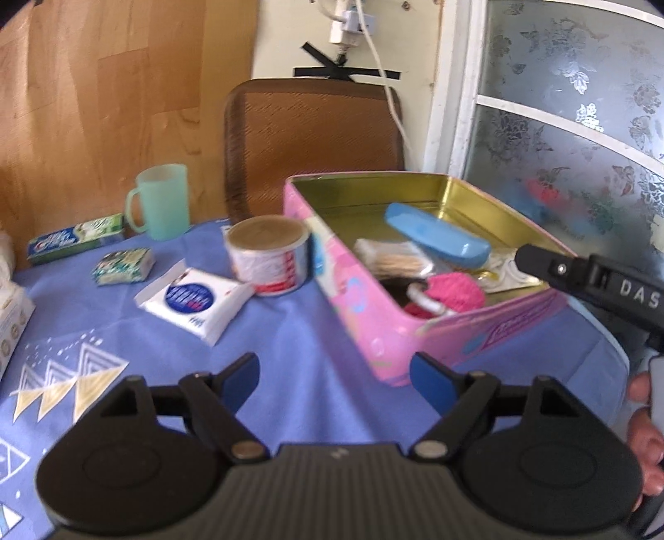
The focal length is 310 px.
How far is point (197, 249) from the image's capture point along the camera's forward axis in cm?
38.1

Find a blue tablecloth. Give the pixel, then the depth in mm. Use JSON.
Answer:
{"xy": [299, 353], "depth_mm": 242}

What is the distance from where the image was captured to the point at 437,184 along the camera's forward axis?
50.9cm

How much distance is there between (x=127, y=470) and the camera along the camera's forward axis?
43 millimetres

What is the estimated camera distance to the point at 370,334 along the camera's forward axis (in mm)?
232

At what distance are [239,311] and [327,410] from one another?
13.1 cm

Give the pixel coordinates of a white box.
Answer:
[10, 324]

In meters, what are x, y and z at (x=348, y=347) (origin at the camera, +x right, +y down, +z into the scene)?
(0.008, 0.054, 0.258)

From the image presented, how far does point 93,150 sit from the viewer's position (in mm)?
351

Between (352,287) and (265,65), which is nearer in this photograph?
(352,287)

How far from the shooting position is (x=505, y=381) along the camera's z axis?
0.770ft

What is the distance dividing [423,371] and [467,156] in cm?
66.0

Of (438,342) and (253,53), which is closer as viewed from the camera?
(438,342)

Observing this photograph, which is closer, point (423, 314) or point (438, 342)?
point (438, 342)

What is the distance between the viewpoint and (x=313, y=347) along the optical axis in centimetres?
24.8

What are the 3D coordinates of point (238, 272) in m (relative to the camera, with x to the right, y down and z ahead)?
(-0.100, -0.012, 0.295)

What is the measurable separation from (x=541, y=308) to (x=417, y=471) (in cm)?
29.3

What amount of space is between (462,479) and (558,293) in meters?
0.309

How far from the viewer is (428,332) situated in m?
0.196
